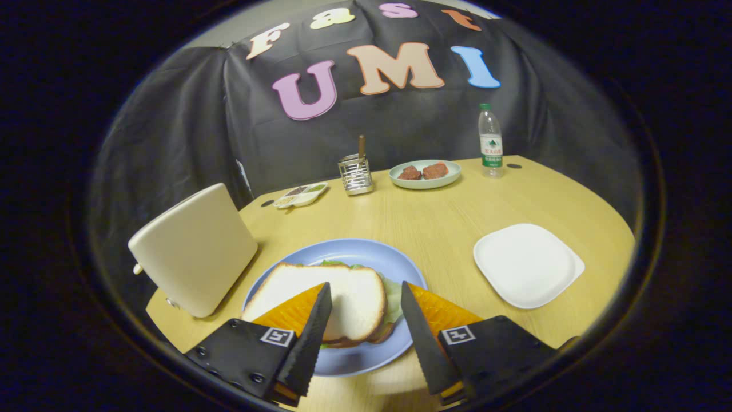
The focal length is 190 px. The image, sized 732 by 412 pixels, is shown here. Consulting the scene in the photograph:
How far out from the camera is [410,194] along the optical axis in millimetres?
455

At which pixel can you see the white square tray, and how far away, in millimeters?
(526,264), 171 millimeters

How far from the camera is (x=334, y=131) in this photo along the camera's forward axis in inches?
29.29

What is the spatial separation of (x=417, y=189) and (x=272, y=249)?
0.383 metres

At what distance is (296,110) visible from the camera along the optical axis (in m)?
0.694

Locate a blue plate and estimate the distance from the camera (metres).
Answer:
(366, 254), 0.253 metres

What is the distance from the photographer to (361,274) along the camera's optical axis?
19.2cm

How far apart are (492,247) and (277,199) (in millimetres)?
631

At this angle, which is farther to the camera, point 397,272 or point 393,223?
point 393,223

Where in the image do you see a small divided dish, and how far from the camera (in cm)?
(301,196), 57.0 cm

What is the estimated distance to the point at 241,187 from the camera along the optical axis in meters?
0.800

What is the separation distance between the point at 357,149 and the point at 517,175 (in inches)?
25.21

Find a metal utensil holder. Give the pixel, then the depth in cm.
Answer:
[355, 173], 51.2 cm

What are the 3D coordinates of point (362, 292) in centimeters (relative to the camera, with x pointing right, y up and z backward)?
(-0.9, -8.9, -17.0)

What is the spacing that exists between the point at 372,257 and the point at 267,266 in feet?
0.651

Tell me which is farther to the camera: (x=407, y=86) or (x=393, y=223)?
(x=407, y=86)

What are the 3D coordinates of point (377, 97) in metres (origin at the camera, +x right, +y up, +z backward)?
(0.024, 0.557, -0.646)

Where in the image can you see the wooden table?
(434, 218)

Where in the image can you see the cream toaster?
(194, 249)

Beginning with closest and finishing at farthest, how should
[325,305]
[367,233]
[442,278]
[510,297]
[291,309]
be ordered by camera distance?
[291,309]
[325,305]
[510,297]
[442,278]
[367,233]

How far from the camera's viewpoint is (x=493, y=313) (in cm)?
13.7

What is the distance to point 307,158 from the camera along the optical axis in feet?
2.648

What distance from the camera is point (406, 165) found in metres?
0.606
